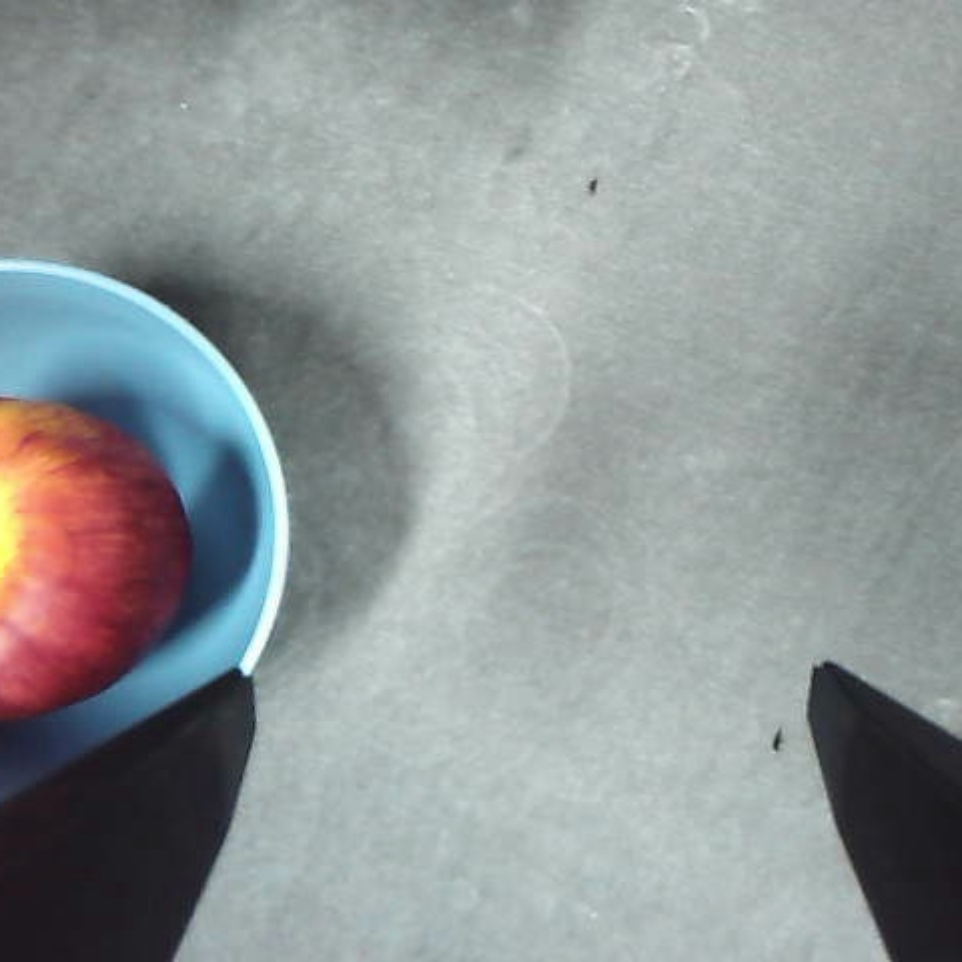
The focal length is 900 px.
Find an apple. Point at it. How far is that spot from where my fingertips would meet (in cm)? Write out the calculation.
Where the fingertips would meet: pixel (540, 695), depth ≈ 12.3 cm
Apple: pixel (33, 560), depth ≈ 18.0 cm
Forward = object depth − fingertip depth = 18.0 − 12.3 = 5.7 cm
Right of the fingertips ≈ -10.0 cm
Down from the fingertips ≈ -1.3 cm
Distance = √(forward² + right² + down²) = √(5.7² + (-10.0)² + (-1.3)²) = 11.6 cm
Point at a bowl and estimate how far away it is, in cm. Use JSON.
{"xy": [21, 329], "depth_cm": 21.7}
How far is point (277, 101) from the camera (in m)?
0.260
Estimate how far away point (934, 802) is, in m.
0.090
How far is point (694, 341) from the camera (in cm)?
26.0
